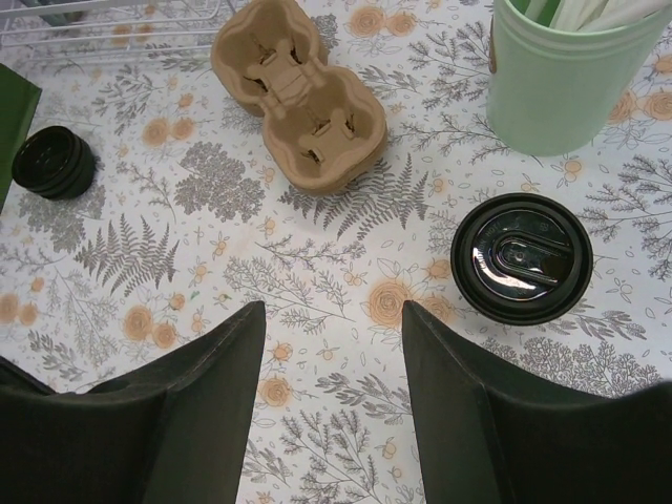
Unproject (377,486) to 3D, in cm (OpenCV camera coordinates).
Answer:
(3.6, 20.1, 35.8)

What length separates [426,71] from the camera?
0.42 meters

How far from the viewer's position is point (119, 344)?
470 millimetres

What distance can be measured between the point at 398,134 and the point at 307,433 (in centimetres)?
30.4

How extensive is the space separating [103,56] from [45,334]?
38.8cm

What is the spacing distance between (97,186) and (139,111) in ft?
0.36

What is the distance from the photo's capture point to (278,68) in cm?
44.2

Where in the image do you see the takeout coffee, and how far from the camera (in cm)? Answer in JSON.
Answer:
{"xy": [522, 257], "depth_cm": 26.4}

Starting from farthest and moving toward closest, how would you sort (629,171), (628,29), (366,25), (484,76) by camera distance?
(366,25) > (484,76) > (629,171) > (628,29)

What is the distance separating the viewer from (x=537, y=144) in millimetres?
355

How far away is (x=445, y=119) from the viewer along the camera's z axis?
406 millimetres

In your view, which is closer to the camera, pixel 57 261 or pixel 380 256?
pixel 380 256

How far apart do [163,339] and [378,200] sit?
279mm

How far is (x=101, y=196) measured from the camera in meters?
0.52

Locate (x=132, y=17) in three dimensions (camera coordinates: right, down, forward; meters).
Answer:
(-0.287, -0.337, 0.575)

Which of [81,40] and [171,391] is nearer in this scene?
[171,391]

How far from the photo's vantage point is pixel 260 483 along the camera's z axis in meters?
0.39

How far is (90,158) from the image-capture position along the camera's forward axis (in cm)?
51.9
